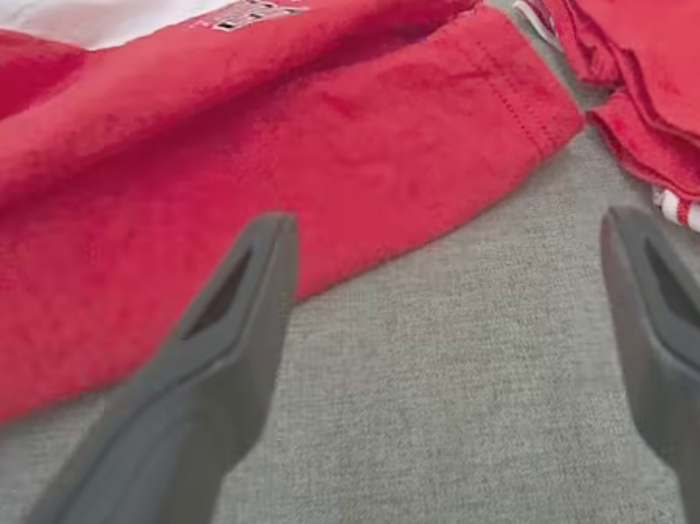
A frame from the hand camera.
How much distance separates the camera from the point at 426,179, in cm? around 23.8 cm
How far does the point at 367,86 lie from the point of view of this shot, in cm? around 24.0 cm
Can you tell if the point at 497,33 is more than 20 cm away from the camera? yes
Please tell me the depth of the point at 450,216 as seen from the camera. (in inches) around 9.5 in
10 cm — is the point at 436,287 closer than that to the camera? no
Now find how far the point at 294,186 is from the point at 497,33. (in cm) around 8.4 cm
